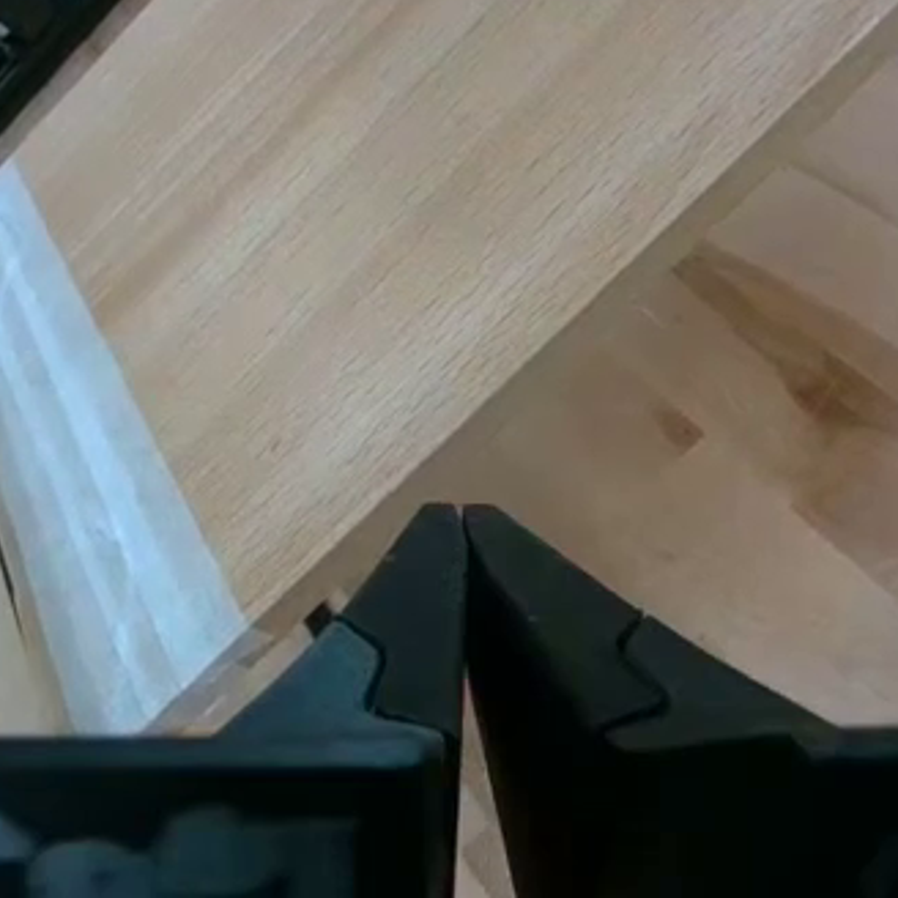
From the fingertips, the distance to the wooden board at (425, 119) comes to 0.117 m.
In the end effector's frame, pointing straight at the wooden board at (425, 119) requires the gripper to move up.
